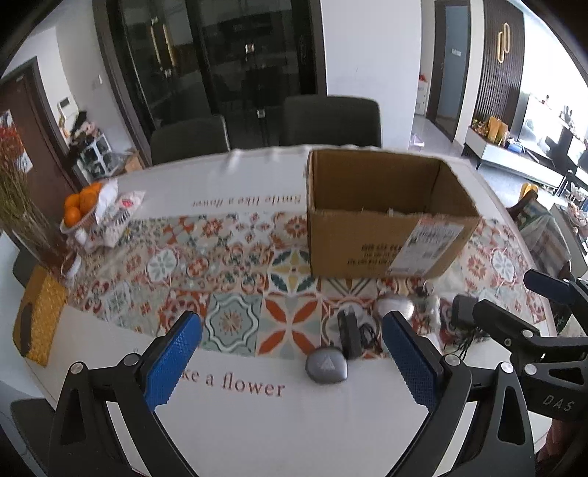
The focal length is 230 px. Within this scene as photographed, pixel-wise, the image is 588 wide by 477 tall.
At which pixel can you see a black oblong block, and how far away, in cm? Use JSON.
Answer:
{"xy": [349, 332], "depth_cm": 28.1}

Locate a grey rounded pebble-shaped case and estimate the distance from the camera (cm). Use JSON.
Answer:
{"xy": [326, 366], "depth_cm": 25.7}

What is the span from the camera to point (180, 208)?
52.5 cm

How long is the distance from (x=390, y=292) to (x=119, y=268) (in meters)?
0.57

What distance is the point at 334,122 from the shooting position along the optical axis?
0.73 metres

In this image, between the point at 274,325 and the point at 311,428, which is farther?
the point at 274,325

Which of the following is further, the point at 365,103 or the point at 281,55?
the point at 281,55

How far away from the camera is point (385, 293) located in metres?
0.31

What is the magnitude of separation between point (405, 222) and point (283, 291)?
0.706 ft

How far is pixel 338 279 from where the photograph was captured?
364 millimetres

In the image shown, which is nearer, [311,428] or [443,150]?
[311,428]

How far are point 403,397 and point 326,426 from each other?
4.46 inches

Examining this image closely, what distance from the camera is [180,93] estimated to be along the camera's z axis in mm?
1270

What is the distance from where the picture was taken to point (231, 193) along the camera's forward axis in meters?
0.54

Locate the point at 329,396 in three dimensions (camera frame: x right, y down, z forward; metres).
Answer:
(0.050, 0.198, 0.254)

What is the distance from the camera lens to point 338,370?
254 mm

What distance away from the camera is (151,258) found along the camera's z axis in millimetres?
432

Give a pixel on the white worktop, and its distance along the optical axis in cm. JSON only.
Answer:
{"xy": [257, 422], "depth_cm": 23.8}

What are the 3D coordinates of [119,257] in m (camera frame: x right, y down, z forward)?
(-0.431, 0.019, 0.449)

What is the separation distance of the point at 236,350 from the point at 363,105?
2.782ft
